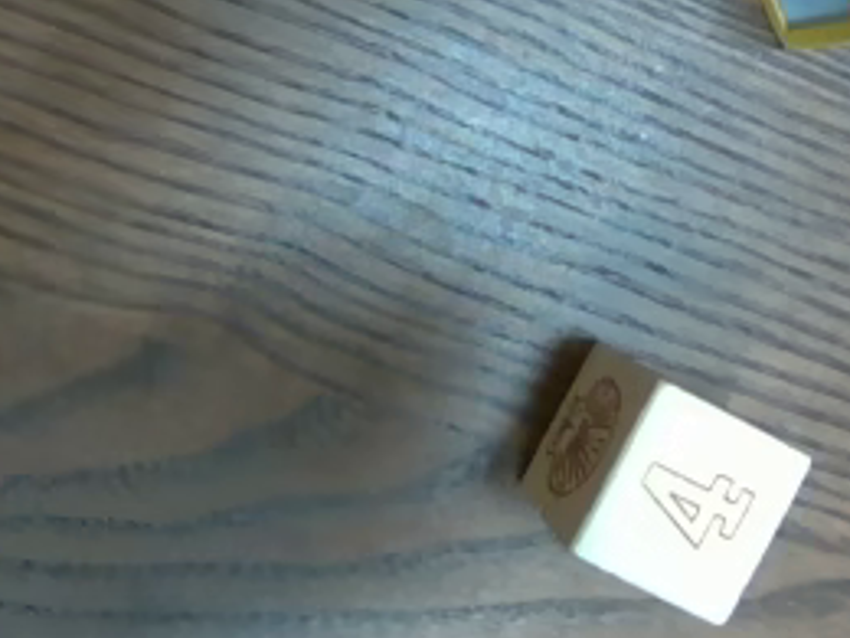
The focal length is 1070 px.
The span of the pale block at pixel (665, 482) from edge to edge is 0.039 m.
The z-distance from the camera to the pale block at pixel (665, 482) is 0.163 m.
